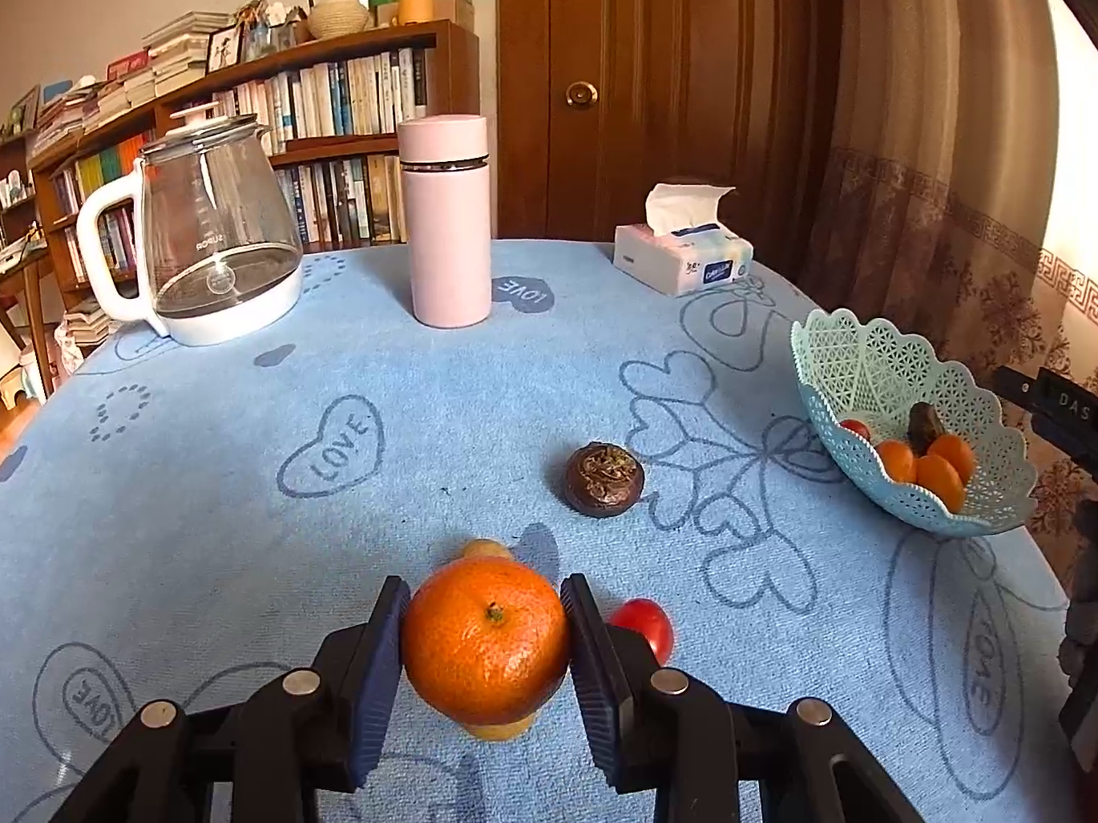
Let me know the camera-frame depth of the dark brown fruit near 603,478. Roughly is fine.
23 cm
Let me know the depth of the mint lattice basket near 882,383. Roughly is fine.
29 cm
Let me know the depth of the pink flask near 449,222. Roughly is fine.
32 cm
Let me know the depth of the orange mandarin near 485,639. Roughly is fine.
9 cm
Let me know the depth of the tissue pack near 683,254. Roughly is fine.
40 cm
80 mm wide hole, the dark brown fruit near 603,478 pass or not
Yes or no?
Yes
